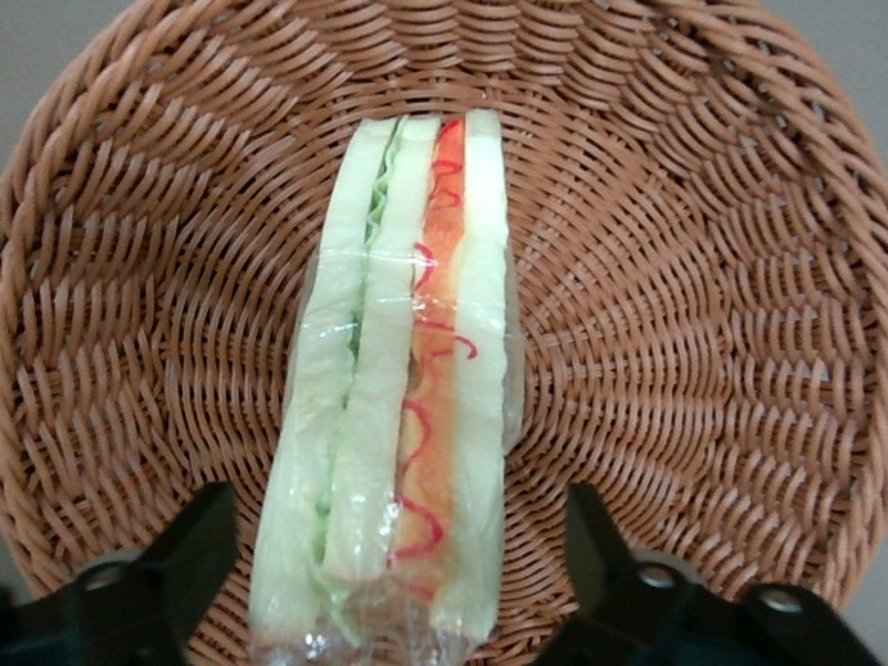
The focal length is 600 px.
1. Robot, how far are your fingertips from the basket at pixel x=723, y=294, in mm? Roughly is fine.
My estimate: 140 millimetres.
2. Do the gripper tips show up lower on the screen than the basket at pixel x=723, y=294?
Yes.
